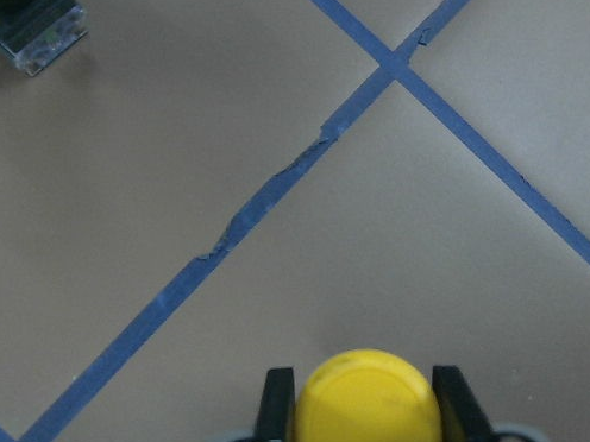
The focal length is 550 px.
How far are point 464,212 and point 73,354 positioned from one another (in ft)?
0.61

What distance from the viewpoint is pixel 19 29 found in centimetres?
21.4

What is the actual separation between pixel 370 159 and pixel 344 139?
0.052ft

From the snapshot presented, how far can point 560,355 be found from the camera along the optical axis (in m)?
0.27

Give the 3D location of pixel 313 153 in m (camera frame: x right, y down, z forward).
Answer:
(0.009, -0.032, 0.260)

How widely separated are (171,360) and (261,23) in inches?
6.30

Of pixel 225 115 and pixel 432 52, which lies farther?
pixel 432 52

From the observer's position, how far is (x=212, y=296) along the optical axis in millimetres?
245

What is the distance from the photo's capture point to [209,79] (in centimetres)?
25.6

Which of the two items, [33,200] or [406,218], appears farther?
[406,218]

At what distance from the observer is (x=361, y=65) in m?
0.27

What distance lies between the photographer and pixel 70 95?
0.24 meters

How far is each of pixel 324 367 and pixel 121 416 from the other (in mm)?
123

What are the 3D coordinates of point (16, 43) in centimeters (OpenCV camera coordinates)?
(-10.8, -6.9, 21.8)

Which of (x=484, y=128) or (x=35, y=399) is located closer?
(x=35, y=399)

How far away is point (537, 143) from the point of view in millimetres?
280

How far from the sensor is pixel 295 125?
260mm

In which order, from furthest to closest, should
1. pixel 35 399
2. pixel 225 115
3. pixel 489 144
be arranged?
pixel 489 144 → pixel 225 115 → pixel 35 399

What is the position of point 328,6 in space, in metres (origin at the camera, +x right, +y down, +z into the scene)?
(0.017, -0.106, 0.269)

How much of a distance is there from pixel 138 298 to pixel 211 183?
2.30 inches

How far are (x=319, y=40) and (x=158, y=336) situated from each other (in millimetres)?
156

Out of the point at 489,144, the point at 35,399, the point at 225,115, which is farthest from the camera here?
the point at 489,144

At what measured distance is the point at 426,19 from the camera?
279 millimetres
